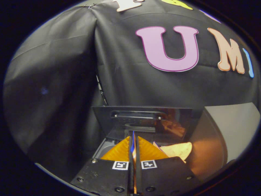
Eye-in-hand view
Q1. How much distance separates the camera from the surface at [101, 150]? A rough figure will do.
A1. I'd estimate 34 cm.

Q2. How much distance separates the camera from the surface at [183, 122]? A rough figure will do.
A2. I'd estimate 25 cm.

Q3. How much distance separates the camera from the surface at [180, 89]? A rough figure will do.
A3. I'd estimate 42 cm.

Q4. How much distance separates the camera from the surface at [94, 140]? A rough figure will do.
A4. I'd estimate 43 cm.

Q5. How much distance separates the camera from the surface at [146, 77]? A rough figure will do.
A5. I'd estimate 46 cm.

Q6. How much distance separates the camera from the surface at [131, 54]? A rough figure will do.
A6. I'd estimate 42 cm.

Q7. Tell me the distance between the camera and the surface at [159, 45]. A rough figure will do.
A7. About 34 cm from the camera.

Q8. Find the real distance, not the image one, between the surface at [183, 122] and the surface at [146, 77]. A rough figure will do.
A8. That's roughly 32 cm.

